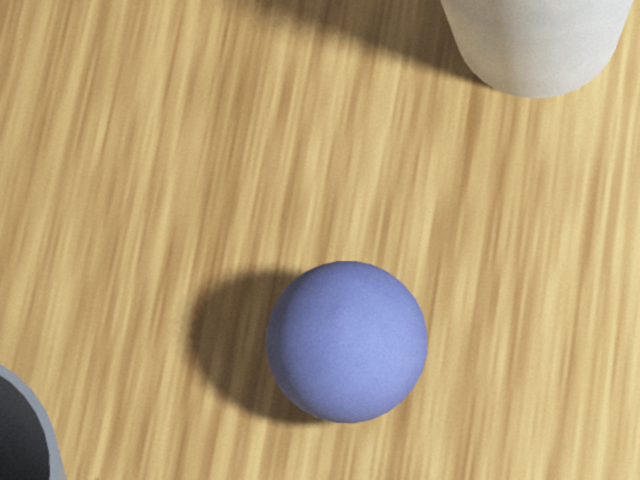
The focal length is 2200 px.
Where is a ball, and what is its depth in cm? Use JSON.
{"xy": [346, 342], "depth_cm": 74.1}
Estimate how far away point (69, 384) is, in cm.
80.3
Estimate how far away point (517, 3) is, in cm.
74.2
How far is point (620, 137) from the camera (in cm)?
82.2
